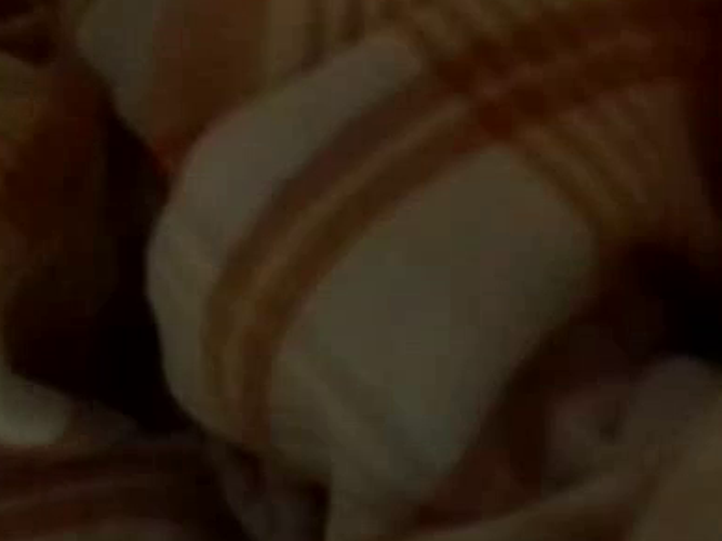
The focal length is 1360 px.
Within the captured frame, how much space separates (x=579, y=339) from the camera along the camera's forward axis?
11.7 cm

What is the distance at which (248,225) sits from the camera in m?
0.12

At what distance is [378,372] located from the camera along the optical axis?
0.391 feet

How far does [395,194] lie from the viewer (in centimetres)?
12.1

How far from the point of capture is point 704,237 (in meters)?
0.12

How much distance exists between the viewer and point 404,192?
4.75 inches

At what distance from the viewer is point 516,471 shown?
0.382 ft

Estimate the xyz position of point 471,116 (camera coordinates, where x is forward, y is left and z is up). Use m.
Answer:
(0.121, -0.009, 0.013)

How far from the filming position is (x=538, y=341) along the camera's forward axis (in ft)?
0.38

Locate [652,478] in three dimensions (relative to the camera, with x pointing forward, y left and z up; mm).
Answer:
(109, -23, -17)

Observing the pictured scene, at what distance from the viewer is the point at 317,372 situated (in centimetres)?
12.1

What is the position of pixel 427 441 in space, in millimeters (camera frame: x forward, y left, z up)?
(118, -6, -15)
